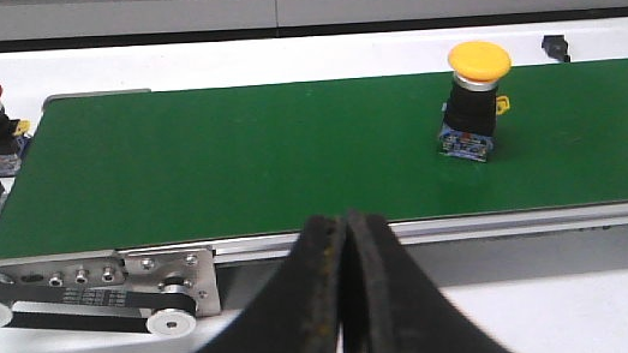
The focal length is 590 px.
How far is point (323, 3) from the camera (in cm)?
62.9
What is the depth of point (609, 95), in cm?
45.2
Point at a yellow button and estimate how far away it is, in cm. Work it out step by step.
Position in the image: (483, 61)
Opposite edges: (449, 61), (510, 61)
Size in the image = 510 − 449 = 61 px
True size ≈ 3.6 cm
Depth = focal length × true size / size in the image = 590 × 3.6 / 61 = 34.8 cm
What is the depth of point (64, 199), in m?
0.367
